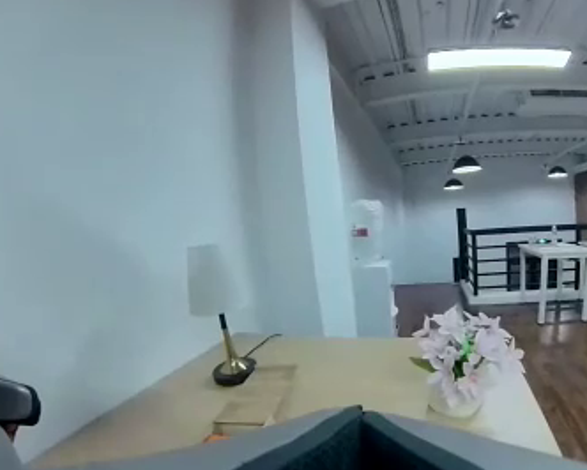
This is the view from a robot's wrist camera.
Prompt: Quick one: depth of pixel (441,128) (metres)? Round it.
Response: The depth is 3.86 metres.

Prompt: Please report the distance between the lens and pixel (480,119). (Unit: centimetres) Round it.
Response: It's 347 centimetres away.

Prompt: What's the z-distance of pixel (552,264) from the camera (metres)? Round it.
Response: 2.14 metres, roughly.

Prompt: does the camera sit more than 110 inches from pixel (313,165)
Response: no

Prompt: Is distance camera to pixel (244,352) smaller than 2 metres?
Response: yes

